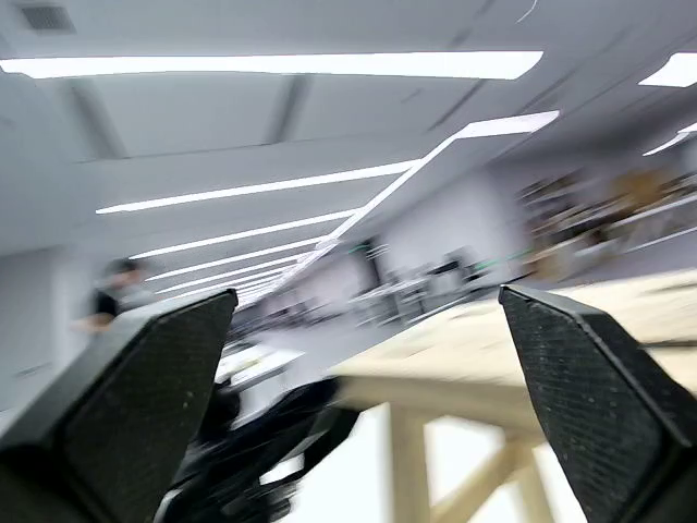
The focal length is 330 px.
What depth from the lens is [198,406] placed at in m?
0.078

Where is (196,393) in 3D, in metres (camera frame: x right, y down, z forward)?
(-0.038, 0.027, 0.077)

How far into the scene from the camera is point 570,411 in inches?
2.68

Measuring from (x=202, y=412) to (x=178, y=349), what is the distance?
0.019 metres

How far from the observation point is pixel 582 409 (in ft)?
0.211

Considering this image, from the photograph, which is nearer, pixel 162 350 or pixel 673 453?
pixel 673 453

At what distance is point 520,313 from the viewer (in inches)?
3.50

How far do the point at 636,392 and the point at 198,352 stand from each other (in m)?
0.086

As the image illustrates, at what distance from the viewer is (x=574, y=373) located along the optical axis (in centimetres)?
6.6

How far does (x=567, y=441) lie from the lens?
0.233 feet

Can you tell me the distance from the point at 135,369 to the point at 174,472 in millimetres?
28

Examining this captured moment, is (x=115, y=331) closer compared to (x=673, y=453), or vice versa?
(x=673, y=453)

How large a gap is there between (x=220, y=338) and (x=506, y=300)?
82 mm

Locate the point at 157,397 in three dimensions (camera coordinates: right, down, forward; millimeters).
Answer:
(-40, 24, 65)

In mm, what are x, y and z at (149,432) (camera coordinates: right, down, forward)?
(-41, 30, 64)

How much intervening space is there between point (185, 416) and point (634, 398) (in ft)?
0.280

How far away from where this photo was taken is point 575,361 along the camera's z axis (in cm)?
6.6

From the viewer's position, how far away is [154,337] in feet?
0.214

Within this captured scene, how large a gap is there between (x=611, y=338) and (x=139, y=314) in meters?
0.094

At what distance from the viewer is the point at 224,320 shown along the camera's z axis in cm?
9.1
